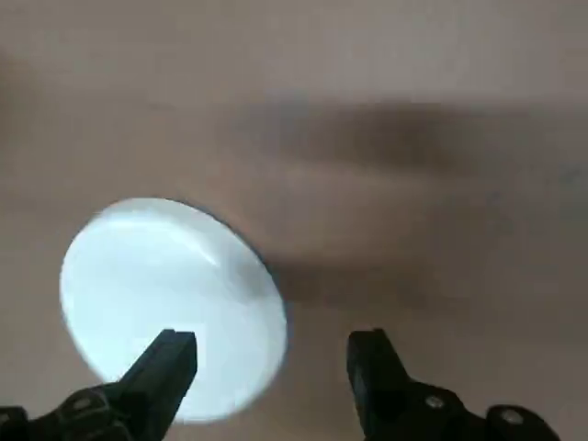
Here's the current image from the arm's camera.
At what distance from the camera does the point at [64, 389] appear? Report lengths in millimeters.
Approximately 352 millimeters.
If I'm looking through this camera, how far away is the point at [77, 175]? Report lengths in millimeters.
Approximately 258 millimeters.
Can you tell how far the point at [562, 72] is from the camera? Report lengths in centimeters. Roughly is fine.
Approximately 17 centimeters.
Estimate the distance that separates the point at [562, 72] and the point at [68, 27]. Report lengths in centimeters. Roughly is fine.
Approximately 28 centimeters.
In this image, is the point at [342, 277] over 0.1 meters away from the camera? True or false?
True.
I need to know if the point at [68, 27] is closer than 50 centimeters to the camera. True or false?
True.
